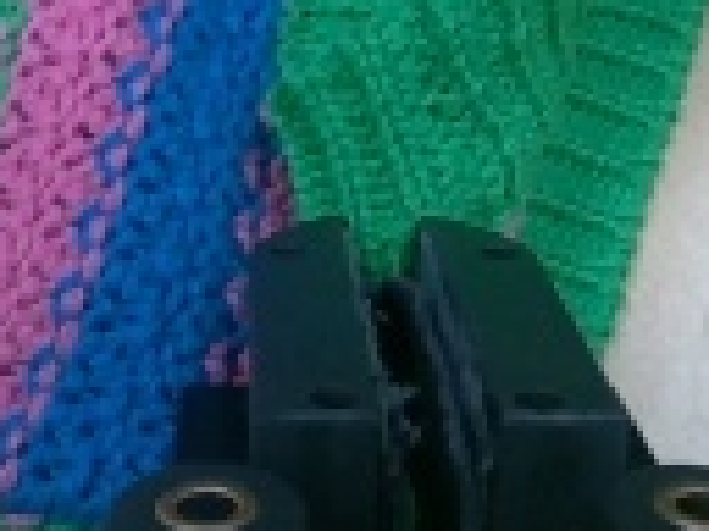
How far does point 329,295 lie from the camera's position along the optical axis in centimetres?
9.4

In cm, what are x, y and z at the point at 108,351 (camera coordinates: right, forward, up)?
(-2.1, 10.1, -0.7)

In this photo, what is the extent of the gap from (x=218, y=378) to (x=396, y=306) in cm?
1.6

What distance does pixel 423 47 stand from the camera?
113mm

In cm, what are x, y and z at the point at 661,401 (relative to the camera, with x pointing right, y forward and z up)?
(2.9, 11.7, -1.3)

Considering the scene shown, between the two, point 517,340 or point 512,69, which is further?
point 512,69

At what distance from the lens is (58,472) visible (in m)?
0.096

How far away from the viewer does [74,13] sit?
11.6cm

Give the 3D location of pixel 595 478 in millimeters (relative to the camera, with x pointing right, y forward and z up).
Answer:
(15, 78, -14)

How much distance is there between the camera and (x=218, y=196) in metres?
0.107

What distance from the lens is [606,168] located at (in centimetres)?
11.4

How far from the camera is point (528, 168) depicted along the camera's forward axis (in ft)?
0.371

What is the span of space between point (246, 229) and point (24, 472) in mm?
29

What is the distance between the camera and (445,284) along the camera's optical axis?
9.4 cm

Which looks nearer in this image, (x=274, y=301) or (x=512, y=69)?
(x=274, y=301)

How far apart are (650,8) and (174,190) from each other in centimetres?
5.1

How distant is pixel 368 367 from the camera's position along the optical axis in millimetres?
84

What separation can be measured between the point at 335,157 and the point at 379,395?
3.2 cm

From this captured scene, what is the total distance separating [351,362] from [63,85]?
4.5cm
